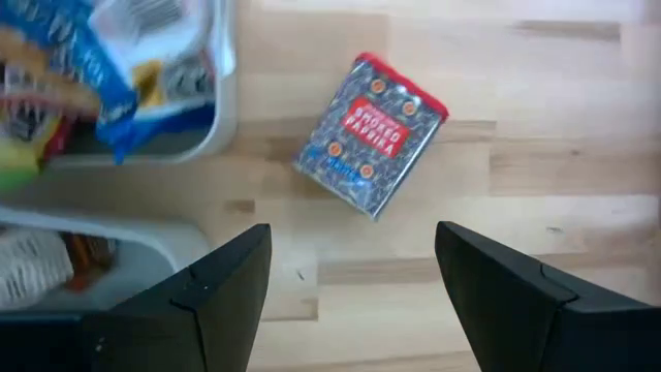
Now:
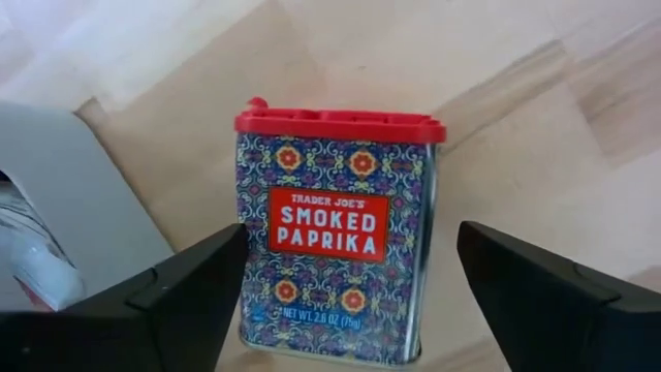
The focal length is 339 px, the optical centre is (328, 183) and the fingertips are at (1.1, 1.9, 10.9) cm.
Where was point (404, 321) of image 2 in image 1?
[386, 192]
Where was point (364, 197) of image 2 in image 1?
[400, 124]
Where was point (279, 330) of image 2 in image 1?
[319, 167]
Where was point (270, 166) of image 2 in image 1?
[365, 85]
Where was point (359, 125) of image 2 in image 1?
[420, 90]
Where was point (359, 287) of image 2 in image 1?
[373, 166]
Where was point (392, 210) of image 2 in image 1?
[409, 137]
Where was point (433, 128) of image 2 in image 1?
[445, 111]
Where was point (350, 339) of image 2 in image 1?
[354, 190]
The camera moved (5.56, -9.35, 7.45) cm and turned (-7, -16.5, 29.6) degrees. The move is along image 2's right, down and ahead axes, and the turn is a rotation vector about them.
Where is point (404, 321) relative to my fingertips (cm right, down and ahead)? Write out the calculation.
In image 1: (386, 192)
Lens distortion: small
With the camera's turn undone = (386, 192) rotated by (7, 16.5, -29.6) degrees = (477, 91)
Parallax in y = 91 - 321 = -230 px
Pixels from centre = 91 - 183 = -92 px
Depth = (focal length * move down - pixels from centre * move ahead) / parallax = (339 * (-9.35) - (-92) * 7.45) / (-230) = (-3169.65 - (-685.4)) / (-230) = -2484.25 / (-230) = 10.8 cm
Right of the camera = (x - centre x) * depth / focal length = (404 - 328) * 10.8 / 339 = 2.4 cm
Down from the camera = (y - centre y) * depth / focal length = (321 - 183) * 10.8 / 339 = 4.4 cm
Offset = (right, down, depth) - fingertips = (2.4, 4.4, 10.8) - (1.1, 1.9, 10.9) = (1.3, 2.5, -0.1) cm
Between the fingers? no
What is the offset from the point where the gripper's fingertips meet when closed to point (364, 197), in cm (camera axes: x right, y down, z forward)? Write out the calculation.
In image 1: (400, 124)
Lens distortion: small
With the camera's turn undone = (400, 124) rotated by (7, 16.5, -29.6) degrees = (455, 15)
Parallax in y = 15 - 197 = -182 px
Pixels from centre = 15 - 183 = -168 px
Depth = (focal length * move down - pixels from centre * move ahead) / parallax = (339 * (-9.35) - (-168) * 7.45) / (-182) = (-3169.65 - (-1251.6)) / (-182) = -1918.05 / (-182) = 10.5 cm
Right of the camera = (x - centre x) * depth / focal length = (364 - 328) * 10.5 / 339 = 1.1 cm
Down from the camera = (y - centre y) * depth / focal length = (197 - 183) * 10.5 / 339 = 0.4 cm
Offset = (right, down, depth) - fingertips = (1.1, 0.4, 10.5) - (1.1, 1.9, 10.9) = (0.0, -1.5, -0.4) cm
Between the fingers? maybe
